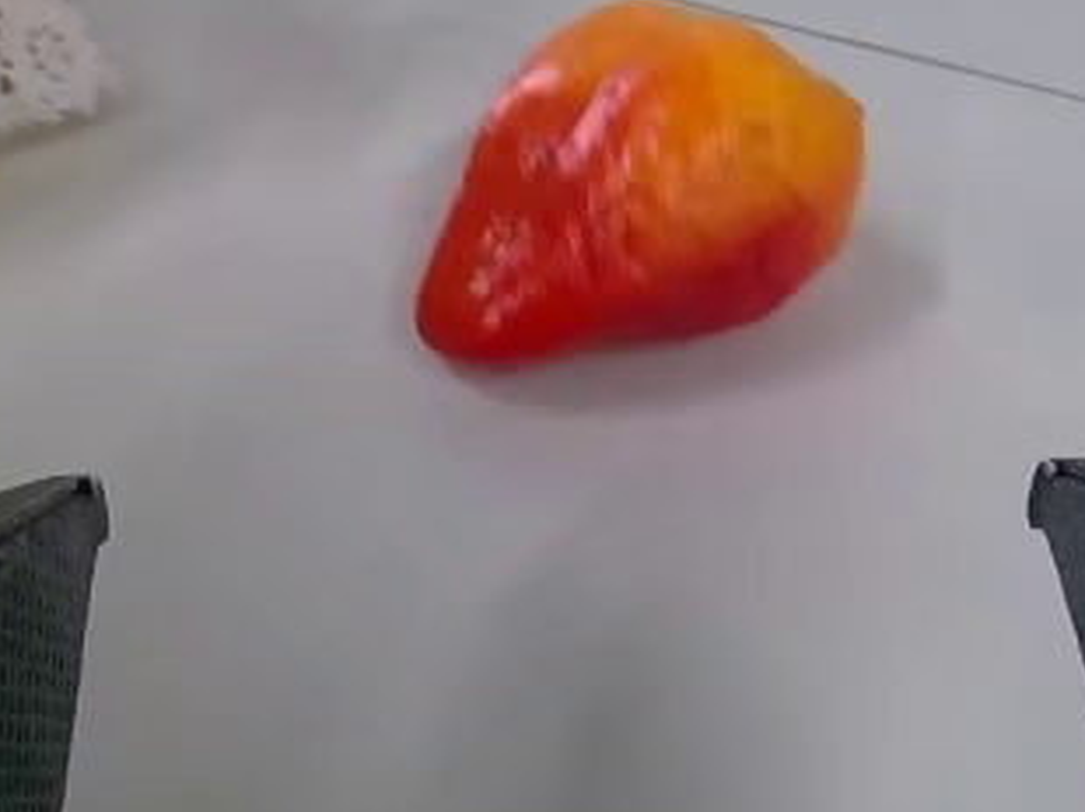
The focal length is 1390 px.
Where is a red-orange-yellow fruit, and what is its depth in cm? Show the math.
Pixel: (666, 173)
Endpoints: (479, 144), (808, 272)
Size in the image = sqrt((808 - 479)^2 + (272 - 144)^2) = 353 px
Actual size: about 5.5 cm
Distance = focal length * actual size / size in the image = 1390 * 5.5 / 353 = 21.7 cm
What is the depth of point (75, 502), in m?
0.097
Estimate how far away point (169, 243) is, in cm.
24.5
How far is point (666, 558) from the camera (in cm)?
18.7
